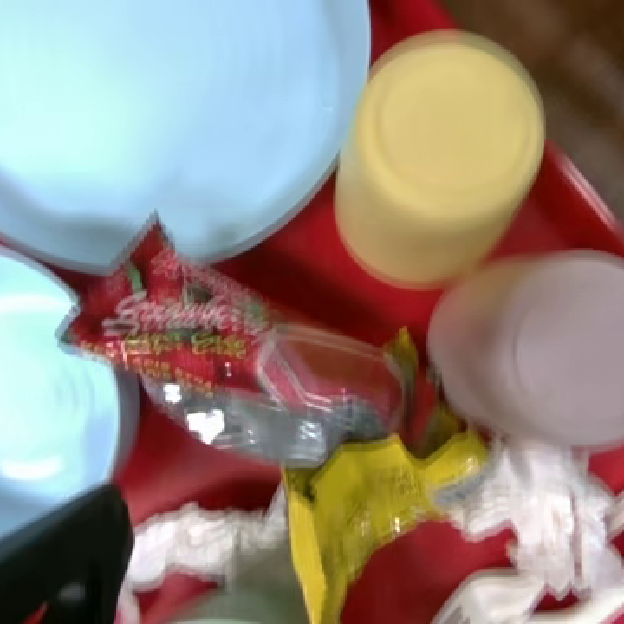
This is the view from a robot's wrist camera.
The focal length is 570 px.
In image terms, the vertical direction the yellow wrapper must move to reach the yellow cup is up.
The gripper backs away from the yellow cup by moving to the left.
Side of the gripper the yellow wrapper is on (as seen in the image): left
